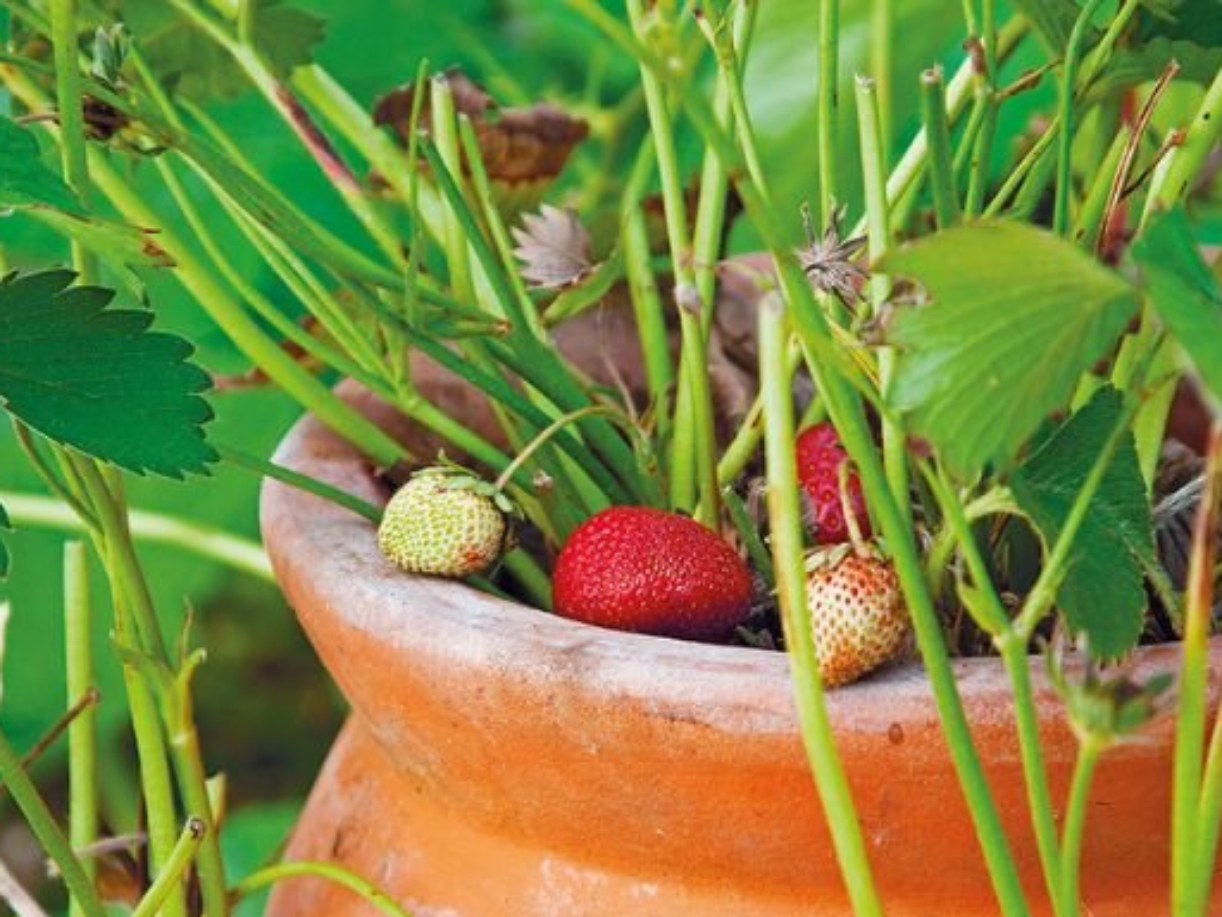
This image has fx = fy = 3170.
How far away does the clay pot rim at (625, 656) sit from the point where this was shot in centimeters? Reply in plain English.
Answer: About 50.6 cm.
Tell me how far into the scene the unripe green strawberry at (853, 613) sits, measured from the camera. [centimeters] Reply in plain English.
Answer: About 50.1 cm from the camera.
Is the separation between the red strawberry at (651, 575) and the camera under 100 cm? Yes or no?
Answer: yes
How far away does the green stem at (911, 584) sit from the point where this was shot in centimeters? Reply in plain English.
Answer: It's roughly 44.3 cm from the lens.
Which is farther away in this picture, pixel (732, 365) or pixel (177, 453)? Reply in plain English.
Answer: Probably pixel (732, 365).
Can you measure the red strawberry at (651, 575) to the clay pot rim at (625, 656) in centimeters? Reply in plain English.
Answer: Roughly 3.8 cm in a straight line.
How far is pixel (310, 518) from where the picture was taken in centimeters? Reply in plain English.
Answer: Depth: 57.6 cm.
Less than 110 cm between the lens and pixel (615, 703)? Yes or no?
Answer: yes
